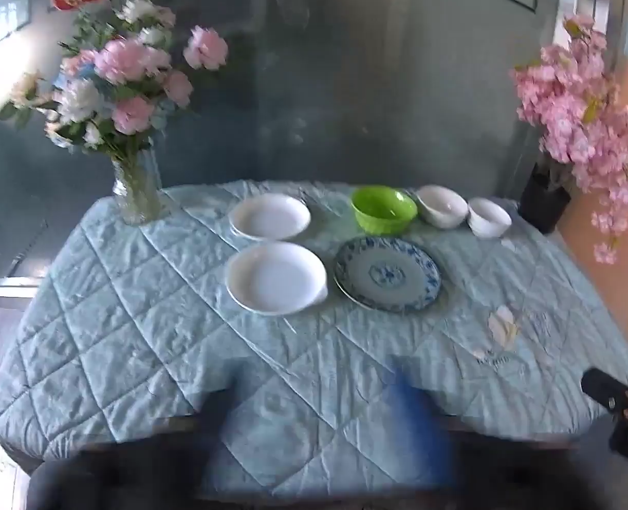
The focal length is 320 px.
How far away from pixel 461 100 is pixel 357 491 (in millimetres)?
826

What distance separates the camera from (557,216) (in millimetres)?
595

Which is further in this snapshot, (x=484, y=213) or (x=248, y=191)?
(x=248, y=191)

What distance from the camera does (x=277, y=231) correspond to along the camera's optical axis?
0.607 m

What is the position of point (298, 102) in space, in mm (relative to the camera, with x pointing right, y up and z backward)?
(-36, 351, -670)

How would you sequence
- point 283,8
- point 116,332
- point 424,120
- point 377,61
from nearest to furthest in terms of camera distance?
point 116,332
point 283,8
point 377,61
point 424,120

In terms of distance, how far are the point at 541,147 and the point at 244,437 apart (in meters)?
0.918

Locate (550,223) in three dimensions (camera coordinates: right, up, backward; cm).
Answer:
(57.3, 8.9, -61.0)

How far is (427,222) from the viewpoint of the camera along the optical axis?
2.065 feet

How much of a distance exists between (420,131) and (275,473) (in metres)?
0.771

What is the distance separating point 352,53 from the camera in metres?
0.598

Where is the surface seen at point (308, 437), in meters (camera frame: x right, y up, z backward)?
(-0.007, -0.196, -0.299)

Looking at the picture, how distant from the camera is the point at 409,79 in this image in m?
0.640

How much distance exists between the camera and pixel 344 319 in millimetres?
442

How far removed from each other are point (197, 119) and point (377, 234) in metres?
0.489

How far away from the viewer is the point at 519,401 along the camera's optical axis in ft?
0.947

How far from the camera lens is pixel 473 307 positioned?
0.429 meters

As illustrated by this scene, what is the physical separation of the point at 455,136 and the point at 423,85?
0.168 meters

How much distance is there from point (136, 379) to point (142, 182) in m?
0.386

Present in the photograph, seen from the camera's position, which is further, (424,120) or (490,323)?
(424,120)

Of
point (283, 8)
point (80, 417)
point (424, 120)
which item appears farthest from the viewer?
point (424, 120)

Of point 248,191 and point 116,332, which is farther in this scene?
point 248,191

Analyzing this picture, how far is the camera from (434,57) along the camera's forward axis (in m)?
0.603
